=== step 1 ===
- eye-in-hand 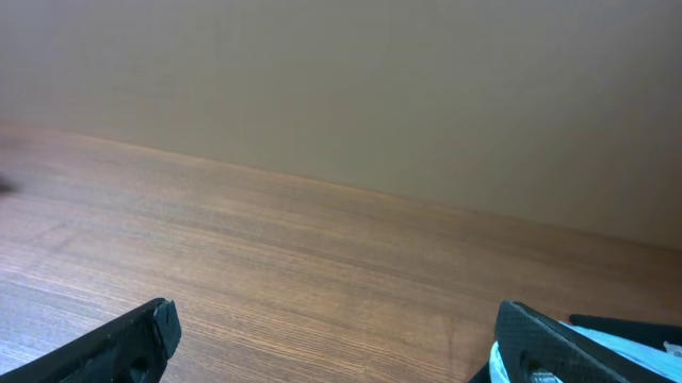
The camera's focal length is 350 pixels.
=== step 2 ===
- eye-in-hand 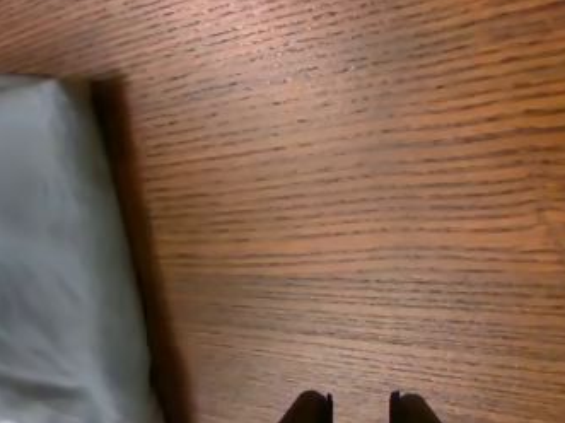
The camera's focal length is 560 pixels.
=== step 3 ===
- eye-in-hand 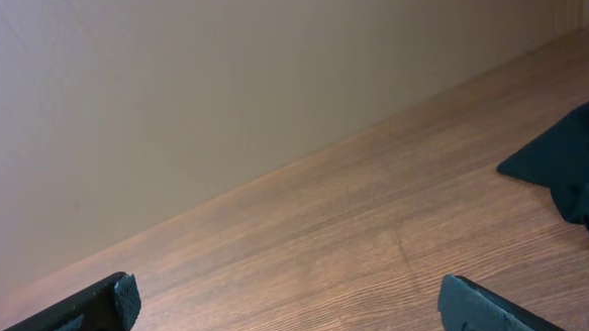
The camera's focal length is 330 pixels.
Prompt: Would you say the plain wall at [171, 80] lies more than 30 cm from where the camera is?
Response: yes

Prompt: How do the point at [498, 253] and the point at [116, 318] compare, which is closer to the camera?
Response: the point at [116, 318]

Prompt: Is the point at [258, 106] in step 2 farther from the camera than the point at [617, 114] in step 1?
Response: no

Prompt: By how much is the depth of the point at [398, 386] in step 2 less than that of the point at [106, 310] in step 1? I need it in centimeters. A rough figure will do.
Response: 17 cm

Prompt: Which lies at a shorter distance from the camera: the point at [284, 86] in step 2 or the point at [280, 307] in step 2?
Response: the point at [284, 86] in step 2

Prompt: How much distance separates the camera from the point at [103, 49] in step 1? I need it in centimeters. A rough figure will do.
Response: 62 cm

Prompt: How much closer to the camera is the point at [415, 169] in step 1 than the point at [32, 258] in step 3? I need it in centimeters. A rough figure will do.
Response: 9 cm

